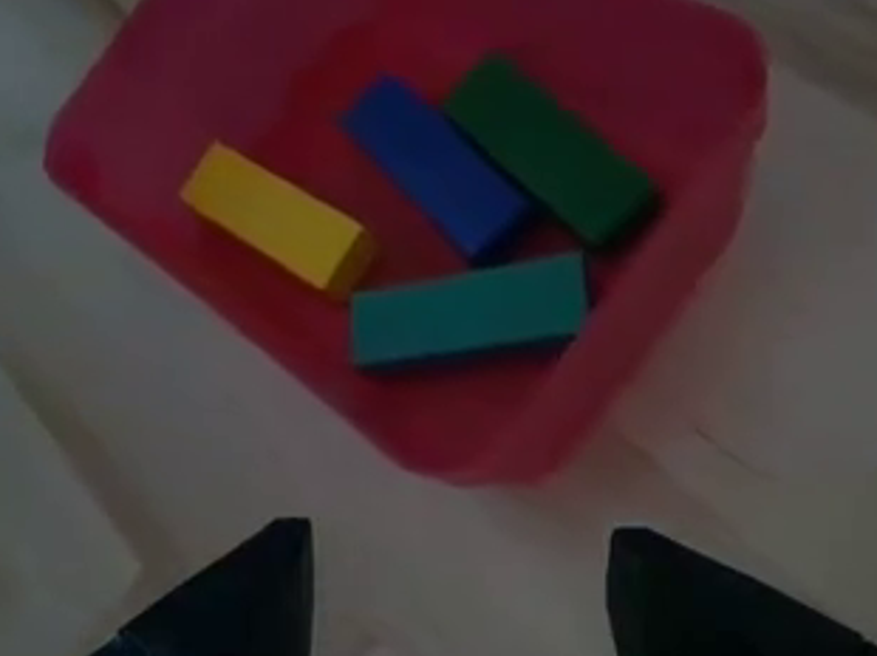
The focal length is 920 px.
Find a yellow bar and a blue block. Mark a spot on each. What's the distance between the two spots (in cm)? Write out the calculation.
Yellow bar: pixel (309, 238), depth ~ 29.9 cm
Blue block: pixel (397, 125), depth ~ 29.6 cm
Offset across the image ~ 4.6 cm
Depth offset = 29.9 - 29.6 = 0.3 cm
Total distance = sqrt(offset across the image**2 + depth offset**2) = sqrt(4.6**2 + 0.3**2) = 4.6 cm
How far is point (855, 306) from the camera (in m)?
0.244
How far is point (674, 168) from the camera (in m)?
0.265
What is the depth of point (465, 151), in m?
0.284
